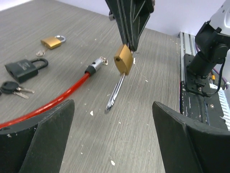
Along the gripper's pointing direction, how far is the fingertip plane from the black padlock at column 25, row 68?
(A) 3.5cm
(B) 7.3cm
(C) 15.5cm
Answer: (C) 15.5cm
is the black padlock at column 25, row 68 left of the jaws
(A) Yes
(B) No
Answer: (A) Yes
